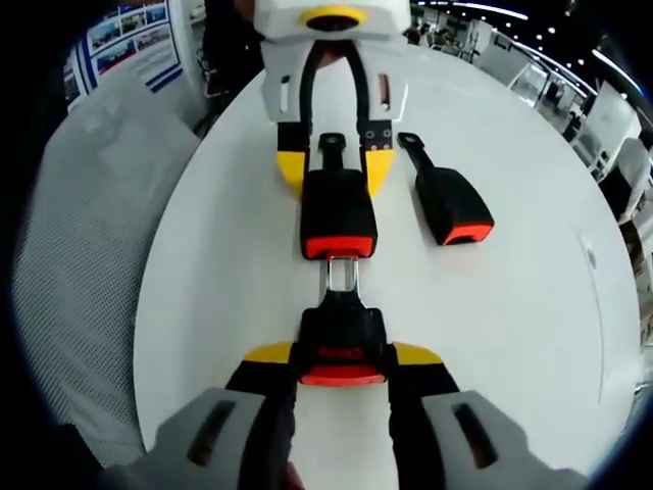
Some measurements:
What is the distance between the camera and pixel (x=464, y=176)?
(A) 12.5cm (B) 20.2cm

(B)

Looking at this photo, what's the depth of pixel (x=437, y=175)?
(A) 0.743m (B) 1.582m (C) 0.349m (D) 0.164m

(D)

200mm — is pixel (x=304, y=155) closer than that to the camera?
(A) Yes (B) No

(A)

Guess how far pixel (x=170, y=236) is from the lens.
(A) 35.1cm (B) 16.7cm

(B)

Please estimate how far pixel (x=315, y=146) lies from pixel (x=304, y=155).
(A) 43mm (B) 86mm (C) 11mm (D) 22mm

(B)

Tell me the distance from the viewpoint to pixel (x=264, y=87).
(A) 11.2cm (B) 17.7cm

(A)

